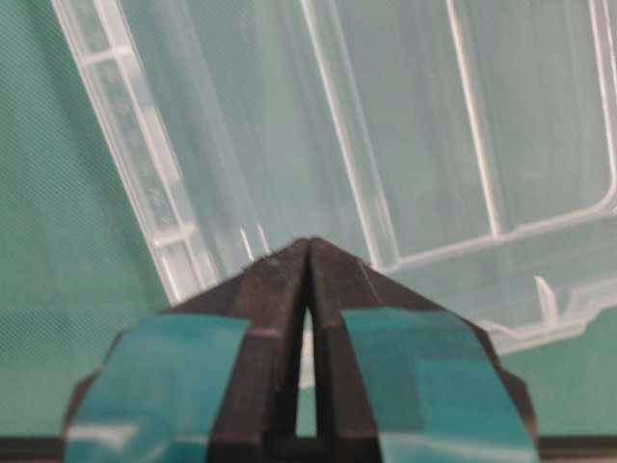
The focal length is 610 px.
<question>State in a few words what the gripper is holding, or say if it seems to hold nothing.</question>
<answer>Nothing, apparently; its fingers look closed</answer>
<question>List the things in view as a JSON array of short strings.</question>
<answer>["clear plastic container", "green surface", "dark gripper fingers with teal pads"]</answer>
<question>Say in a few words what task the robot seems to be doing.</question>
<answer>Possibly reaching for a clear plastic container</answer>
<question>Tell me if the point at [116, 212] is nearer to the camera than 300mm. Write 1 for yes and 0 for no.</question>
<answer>1</answer>
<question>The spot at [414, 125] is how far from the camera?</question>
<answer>The camera is separated from the spot at [414, 125] by 209mm.</answer>
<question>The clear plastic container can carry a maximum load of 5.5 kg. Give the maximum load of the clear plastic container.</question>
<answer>5.5 kg</answer>
